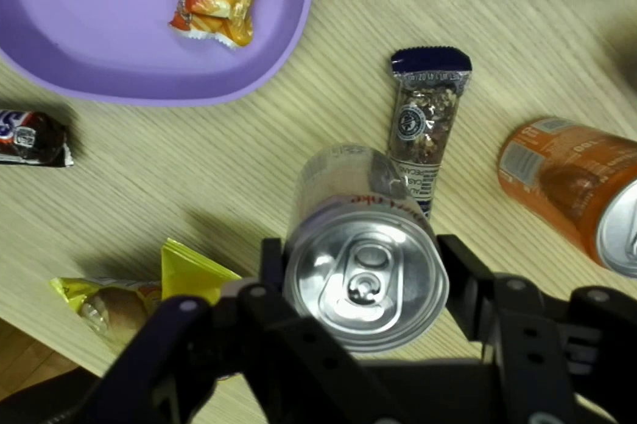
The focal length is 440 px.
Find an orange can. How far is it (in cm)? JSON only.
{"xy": [578, 182], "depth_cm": 20.8}
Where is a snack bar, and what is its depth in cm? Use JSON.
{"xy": [426, 125], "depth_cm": 25.8}
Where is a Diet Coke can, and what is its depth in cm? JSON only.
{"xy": [365, 280], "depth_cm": 14.7}
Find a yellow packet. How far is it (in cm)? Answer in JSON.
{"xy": [127, 303], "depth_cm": 27.7}
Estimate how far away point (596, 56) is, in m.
0.261
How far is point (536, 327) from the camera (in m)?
0.094
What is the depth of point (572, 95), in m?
0.270
